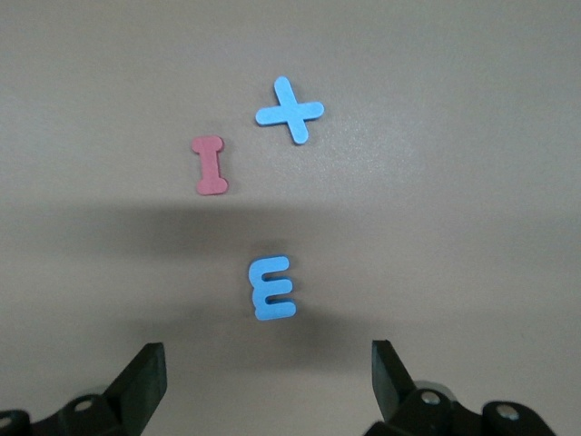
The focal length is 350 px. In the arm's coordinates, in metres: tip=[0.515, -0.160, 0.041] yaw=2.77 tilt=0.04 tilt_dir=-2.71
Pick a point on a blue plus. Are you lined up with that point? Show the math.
Blue plus: pixel (291, 113)
Where the gripper would land: (271, 316)
Error right in the picture ≈ 0.013 m
Error up in the picture ≈ 0.116 m
Picture right, in the arm's axes = (cos(yaw), sin(yaw)) = (cos(2.77), sin(2.77)) = (-0.932, 0.363)
Picture up, in the arm's axes = (-sin(yaw), cos(yaw)) = (-0.363, -0.932)
Move = error right × picture right + error up × picture up = 0.013 × (-0.932, 0.363) + 0.116 × (-0.363, -0.932) = (-0.054, -0.103) m
Goal = tip + move = (0.515, -0.160) + (-0.054, -0.103) = (0.461, -0.263) m
Distance to move = √((-0.054)² + (-0.103)²) = 0.116 m
Lined up (within 0.02 m)? 0.116 ≥ 0.02, so no
